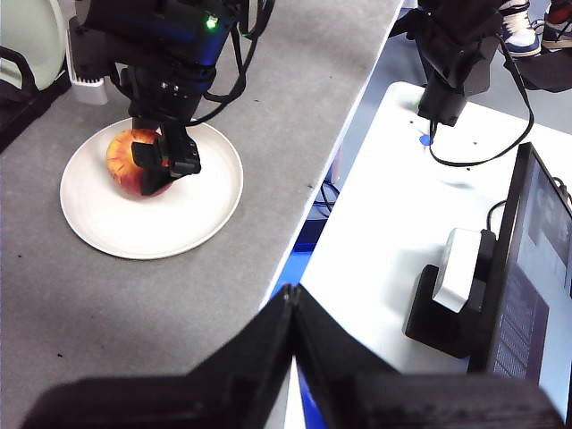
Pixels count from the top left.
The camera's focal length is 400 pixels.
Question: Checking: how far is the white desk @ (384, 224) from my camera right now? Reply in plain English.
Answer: Approximately 50 centimetres.

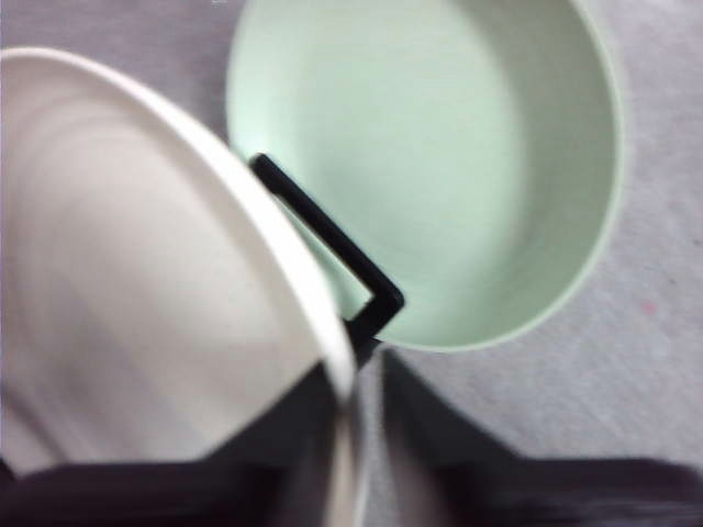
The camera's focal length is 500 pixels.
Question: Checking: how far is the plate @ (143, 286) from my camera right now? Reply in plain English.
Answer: Approximately 17 centimetres.

